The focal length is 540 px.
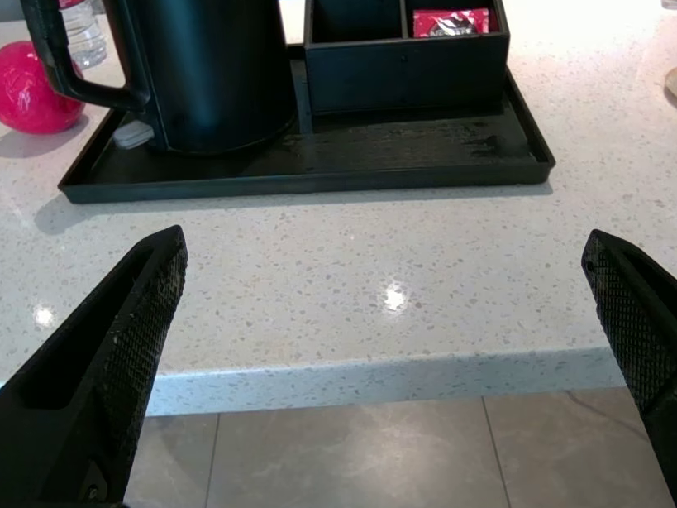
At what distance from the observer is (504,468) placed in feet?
3.581

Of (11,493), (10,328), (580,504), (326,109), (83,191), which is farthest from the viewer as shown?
(580,504)

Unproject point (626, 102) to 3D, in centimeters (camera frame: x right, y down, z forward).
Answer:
(24.8, -13.0, 46.3)

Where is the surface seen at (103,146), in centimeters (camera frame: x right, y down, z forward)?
(-18.4, -8.4, 42.6)

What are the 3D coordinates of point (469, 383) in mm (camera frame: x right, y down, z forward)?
(70, 69, 282)

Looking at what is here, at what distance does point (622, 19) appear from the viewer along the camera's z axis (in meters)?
0.588

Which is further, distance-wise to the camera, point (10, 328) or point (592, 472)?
point (592, 472)

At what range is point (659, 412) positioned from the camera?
0.098 metres

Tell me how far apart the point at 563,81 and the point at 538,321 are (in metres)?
0.308

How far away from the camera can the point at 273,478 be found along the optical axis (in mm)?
1127

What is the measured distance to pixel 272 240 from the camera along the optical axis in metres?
0.343

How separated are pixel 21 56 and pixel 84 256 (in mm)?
200

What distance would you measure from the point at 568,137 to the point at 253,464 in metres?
0.980

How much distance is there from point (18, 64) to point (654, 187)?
487 millimetres

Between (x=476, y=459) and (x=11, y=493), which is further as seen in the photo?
(x=476, y=459)

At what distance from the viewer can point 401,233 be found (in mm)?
340

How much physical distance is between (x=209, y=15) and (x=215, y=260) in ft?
0.519

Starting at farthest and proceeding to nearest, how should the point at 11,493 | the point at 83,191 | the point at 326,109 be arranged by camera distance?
the point at 326,109
the point at 83,191
the point at 11,493

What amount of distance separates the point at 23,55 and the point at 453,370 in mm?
406

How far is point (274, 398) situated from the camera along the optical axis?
28.6cm

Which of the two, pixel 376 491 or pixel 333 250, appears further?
pixel 376 491

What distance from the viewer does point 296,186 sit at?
0.371m

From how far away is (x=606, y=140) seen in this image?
423mm
